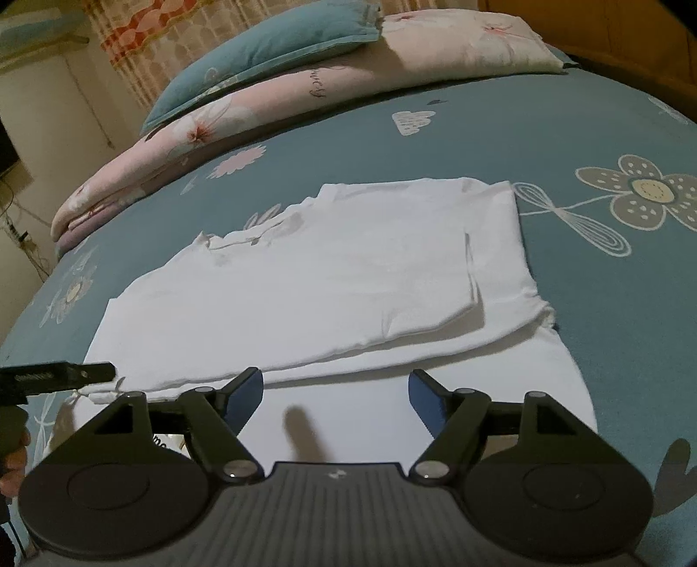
Estimate the camera's range to the white cotton T-shirt @ (304, 284).
Answer:
The depth is 236 millimetres.
Of point (400, 402) and the teal-blue pillow @ (261, 47), which has the smaller depth?
Answer:
Point (400, 402) is the nearer one.
Tell me if the folded pink floral quilt @ (304, 96) is beyond 300 millimetres from the camera. (yes/no)
Answer:
Yes
how far away is point (252, 190) from the camera in this shot
Answer:
The camera is 456 millimetres from point (252, 190).
Tell me how far it is between point (400, 402) and the white cotton T-shirt @ (304, 284).
Answer:
~118 millimetres
